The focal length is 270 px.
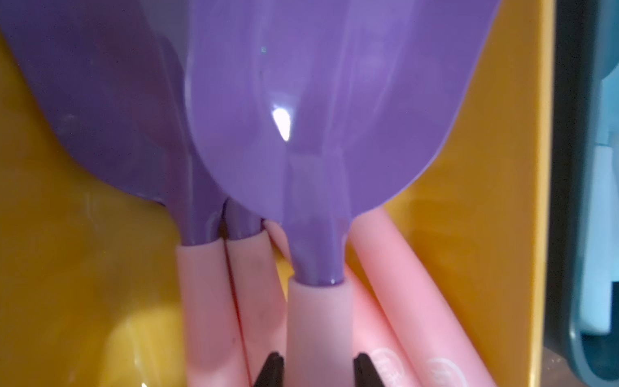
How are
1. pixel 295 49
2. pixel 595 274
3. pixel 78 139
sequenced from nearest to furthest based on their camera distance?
pixel 295 49 < pixel 78 139 < pixel 595 274

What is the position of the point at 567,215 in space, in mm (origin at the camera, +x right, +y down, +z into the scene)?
(108, 8, 112)

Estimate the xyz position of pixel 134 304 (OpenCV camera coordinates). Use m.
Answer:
(-0.070, 0.042, 0.111)

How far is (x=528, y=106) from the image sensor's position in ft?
0.30

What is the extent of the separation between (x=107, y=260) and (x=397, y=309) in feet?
0.37

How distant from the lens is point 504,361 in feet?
0.36

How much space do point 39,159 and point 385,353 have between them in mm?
139

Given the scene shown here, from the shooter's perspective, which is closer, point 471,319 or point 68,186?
point 68,186

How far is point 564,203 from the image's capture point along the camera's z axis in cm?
11.3

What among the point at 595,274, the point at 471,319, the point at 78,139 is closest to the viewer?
the point at 78,139

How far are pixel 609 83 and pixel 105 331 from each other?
275mm

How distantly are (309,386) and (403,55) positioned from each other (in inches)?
3.43

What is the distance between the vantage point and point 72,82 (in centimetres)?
8.5

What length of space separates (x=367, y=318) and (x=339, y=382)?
0.05 meters

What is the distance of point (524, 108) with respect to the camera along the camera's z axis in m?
0.09

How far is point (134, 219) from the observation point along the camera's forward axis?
108mm

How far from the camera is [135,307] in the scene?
0.365 feet

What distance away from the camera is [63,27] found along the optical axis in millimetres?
80

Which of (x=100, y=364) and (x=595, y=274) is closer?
(x=100, y=364)

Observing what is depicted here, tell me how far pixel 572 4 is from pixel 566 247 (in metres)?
0.09

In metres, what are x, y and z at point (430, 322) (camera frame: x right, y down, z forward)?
(0.047, 0.046, 0.104)

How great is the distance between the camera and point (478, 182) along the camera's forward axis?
112 millimetres
